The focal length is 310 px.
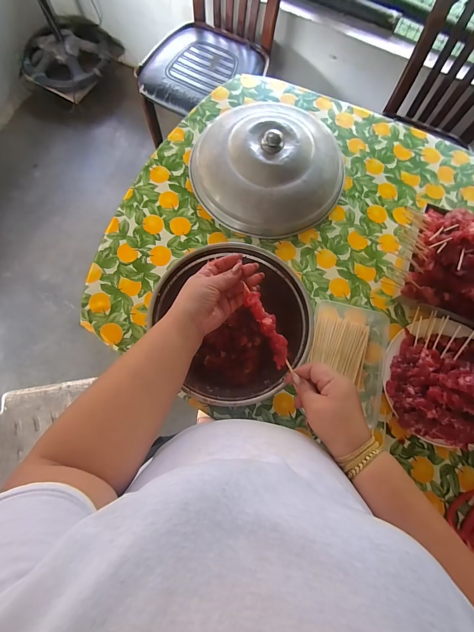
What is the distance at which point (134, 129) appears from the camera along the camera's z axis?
1633mm

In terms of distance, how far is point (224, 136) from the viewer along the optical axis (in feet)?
2.322

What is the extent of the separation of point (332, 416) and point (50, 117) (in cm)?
196.9

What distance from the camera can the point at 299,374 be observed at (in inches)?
16.74

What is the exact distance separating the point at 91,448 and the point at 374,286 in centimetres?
63.1

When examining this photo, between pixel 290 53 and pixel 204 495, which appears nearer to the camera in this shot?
pixel 204 495

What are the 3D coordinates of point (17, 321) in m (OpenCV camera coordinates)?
(-0.937, 0.022, 1.335)

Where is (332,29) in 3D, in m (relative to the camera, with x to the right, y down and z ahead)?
(0.365, -1.094, 1.192)

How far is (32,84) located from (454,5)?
1797 millimetres

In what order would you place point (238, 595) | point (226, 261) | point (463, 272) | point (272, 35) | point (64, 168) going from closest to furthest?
point (238, 595), point (226, 261), point (463, 272), point (272, 35), point (64, 168)

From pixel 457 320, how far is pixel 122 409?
0.653 meters

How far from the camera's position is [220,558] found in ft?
0.585

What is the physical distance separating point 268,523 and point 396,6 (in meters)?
1.668

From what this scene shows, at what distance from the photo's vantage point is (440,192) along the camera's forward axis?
76.9 cm

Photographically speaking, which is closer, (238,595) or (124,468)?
(238,595)

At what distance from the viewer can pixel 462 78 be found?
3.454 ft

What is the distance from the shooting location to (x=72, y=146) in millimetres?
1582

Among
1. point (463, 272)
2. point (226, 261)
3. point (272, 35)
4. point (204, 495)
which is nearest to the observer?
point (204, 495)

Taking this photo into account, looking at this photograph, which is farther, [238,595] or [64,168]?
[64,168]

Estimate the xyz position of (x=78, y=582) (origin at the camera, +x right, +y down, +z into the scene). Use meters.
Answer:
(-0.082, 0.137, 0.161)

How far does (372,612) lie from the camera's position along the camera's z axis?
6.73 inches

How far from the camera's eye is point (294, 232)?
0.720 meters

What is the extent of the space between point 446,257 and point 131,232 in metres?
0.661
